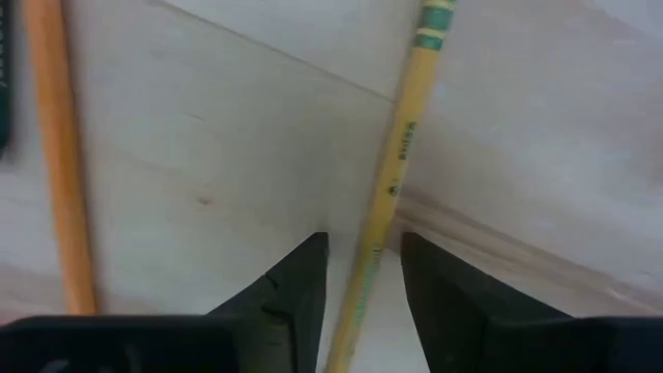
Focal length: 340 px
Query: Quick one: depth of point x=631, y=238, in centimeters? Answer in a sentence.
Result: Point x=631, y=238 appears at a camera distance of 11.4 cm.
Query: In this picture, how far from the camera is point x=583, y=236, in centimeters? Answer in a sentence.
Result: From the lens, point x=583, y=236 is about 11.3 cm away.
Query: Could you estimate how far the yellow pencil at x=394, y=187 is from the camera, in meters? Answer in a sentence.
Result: The distance from the camera to the yellow pencil at x=394, y=187 is 0.105 m.
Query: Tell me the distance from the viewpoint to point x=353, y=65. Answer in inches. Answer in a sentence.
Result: The estimated depth of point x=353, y=65 from the camera is 3.7 in.
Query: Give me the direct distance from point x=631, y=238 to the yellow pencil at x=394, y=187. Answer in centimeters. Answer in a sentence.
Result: Measured in 3D, the distance from point x=631, y=238 to the yellow pencil at x=394, y=187 is 8.5 cm.
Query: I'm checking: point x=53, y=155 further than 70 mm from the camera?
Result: yep
